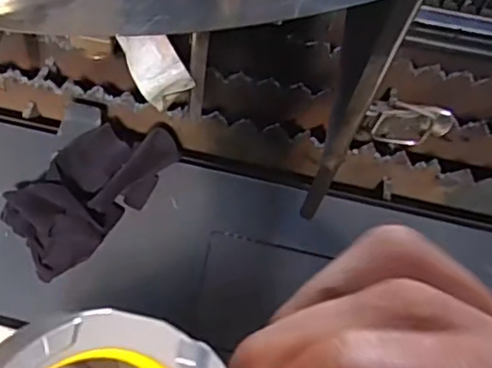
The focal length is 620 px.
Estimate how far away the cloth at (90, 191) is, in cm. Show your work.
Opposite edges: (25, 241), (170, 129)
Actual span ≈ 21.7 cm
Apparent span = √((170 − 25)² + (241 − 129)²) = 183 px
Depth = focal length × actual span / apparent span = 620 × 21.7 / 183 = 73.5 cm
